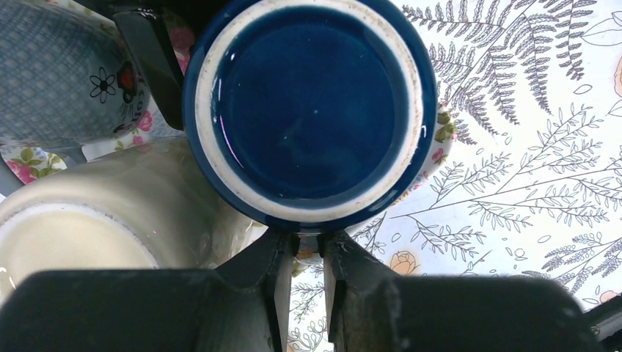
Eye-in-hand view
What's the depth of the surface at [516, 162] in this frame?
From the lens, the surface at [516, 162] is about 18.5 cm away.
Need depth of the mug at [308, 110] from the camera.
In this image, the depth of the mug at [308, 110] is roughly 10.1 cm.
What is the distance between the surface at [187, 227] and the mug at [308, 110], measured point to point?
The segment joining the surface at [187, 227] and the mug at [308, 110] has a length of 6.4 cm.
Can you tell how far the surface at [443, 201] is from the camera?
The estimated depth of the surface at [443, 201] from the camera is 19.2 cm.
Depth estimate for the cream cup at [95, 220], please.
The distance from the camera to the cream cup at [95, 220] is 10.7 cm.
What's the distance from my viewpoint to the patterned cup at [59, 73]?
The picture puts the patterned cup at [59, 73] at a depth of 12.5 cm.
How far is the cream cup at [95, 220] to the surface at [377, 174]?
In the real scene, the cream cup at [95, 220] and the surface at [377, 174] are separated by 9.7 cm, point to point.
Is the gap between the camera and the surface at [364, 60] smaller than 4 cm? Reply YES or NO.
NO
